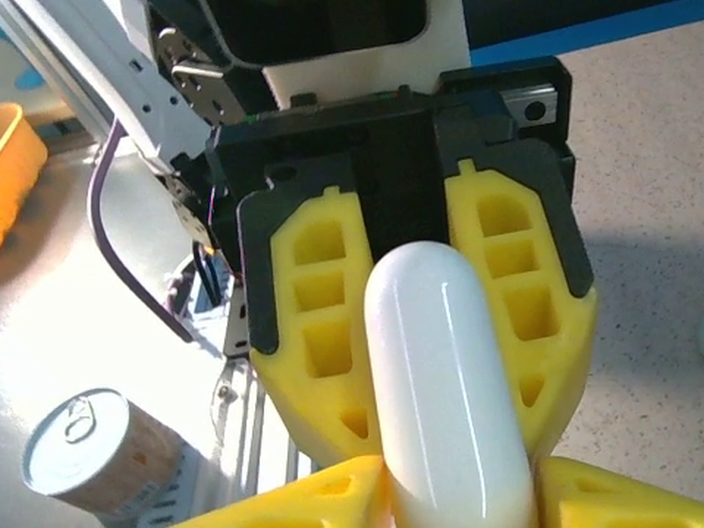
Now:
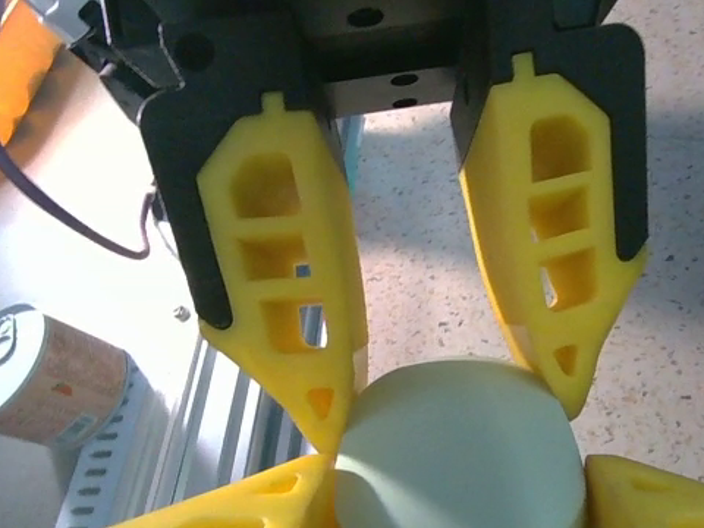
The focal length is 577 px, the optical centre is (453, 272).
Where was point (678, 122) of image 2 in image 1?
[608, 234]
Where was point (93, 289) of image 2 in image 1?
[121, 380]
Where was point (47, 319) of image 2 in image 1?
[127, 399]
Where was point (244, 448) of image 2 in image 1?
hidden
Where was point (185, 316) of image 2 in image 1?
[229, 394]
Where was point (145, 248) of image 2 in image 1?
[177, 341]
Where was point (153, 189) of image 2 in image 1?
[173, 292]
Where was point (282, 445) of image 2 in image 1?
hidden
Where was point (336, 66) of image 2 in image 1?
hidden
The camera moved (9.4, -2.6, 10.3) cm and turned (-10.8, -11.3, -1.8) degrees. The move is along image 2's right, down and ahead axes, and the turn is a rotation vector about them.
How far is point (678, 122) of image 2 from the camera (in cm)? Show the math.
Match in image 1: (608, 234)
Lens distortion: small
Without the rotation = (608, 234) rotated by (10.8, 11.3, 1.8) degrees = (749, 122)
Shift in x = 749 - 678 = 71 px
Pixels from centre = 749 - 453 = 296 px
Depth = (focal length · move right - pixels from centre · move ahead) / shift = (577 · 9.4 - 296 · 10.3) / 71 = (5423.8 - 3048.8) / 71 = 2375 / 71 = 33.5 cm
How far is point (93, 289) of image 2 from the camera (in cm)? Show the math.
Match in image 1: (121, 380)
Lens distortion: small
Without the rotation = (121, 380) rotated by (10.8, 11.3, 1.8) degrees = (261, 258)
Shift in x = 261 - 93 = 168 px
Pixels from centre = 261 - 453 = -192 px
Depth = (focal length · move right - pixels from centre · move ahead) / shift = (577 · 9.4 - (-192) · 10.3) / 168 = (5423.8 - (-1977.6)) / 168 = 7401.4 / 168 = 44.1 cm
